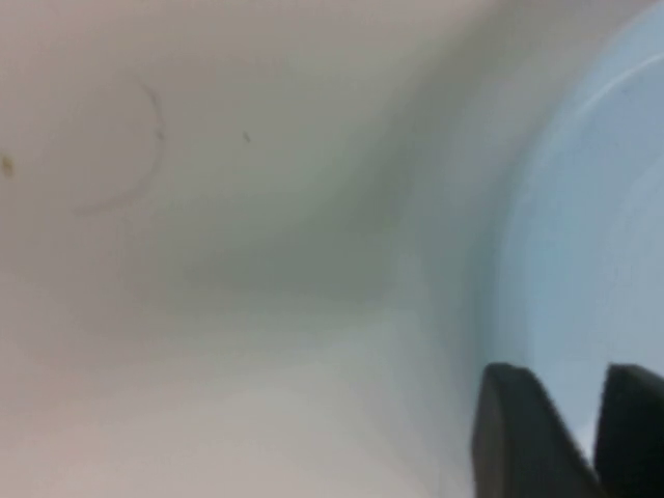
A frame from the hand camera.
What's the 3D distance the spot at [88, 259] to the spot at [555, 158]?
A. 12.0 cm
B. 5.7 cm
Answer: A
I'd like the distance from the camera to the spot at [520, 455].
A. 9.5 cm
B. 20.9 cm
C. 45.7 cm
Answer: A
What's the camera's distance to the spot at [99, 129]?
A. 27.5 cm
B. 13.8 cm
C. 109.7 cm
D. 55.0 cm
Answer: B
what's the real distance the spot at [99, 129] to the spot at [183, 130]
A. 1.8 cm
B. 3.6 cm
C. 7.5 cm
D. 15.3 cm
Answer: A
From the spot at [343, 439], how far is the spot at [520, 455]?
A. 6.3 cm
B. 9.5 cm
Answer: A
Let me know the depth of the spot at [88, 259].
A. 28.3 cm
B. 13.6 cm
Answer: B
